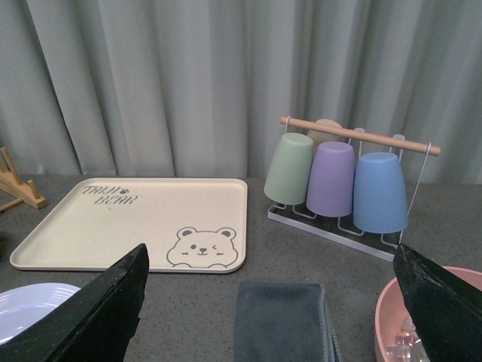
<question>Estimate how much forward motion is left before the fingertips draw even with the grey cloth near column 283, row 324. Give it in m.</question>
<answer>0.158 metres from the fingertips.</answer>
<question>Determine, in the wrist camera frame, whether the TCP must shift up or down to point straight at the grey cloth.</question>
<answer>That's a move down.</answer>
<question>Before grasping the grey cloth, should you move the gripper right? Return a boolean.</question>
<answer>True</answer>
